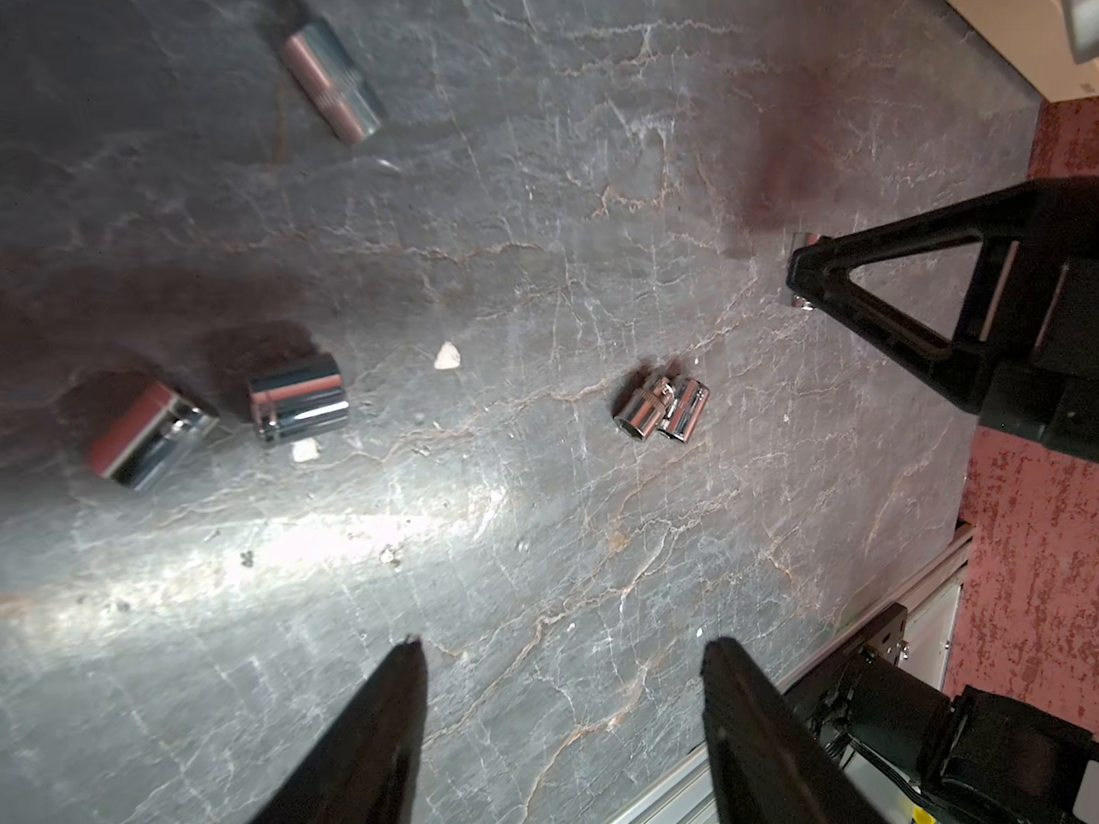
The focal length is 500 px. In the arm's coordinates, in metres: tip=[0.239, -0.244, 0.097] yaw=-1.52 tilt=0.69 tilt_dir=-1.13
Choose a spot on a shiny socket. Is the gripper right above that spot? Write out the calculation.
Shiny socket: at (298, 396)
Spot straight below the gripper: (400, 496)
Gap right in the image ≈ -0.029 m
Gap up in the image ≈ 0.040 m
Image right, in the arm's axes = (cos(yaw), sin(yaw)) = (cos(-1.52), sin(-1.52)) = (0.051, -0.999)
Image up, in the arm's axes = (-sin(yaw), cos(yaw)) = (0.999, 0.051)
Move = gap right * image right + gap up * image up = -0.029 * (0.051, -0.999) + 0.040 * (0.999, 0.051) = (0.038, 0.031) m
New position = tip + move = (0.239, -0.244) + (0.038, 0.031) = (0.277, -0.213) m
Distance to move = sqrt(0.038^2 + 0.031^2) = 0.049 m
Lined up (within 0.02 m)? 0.049 >= 0.02, so no
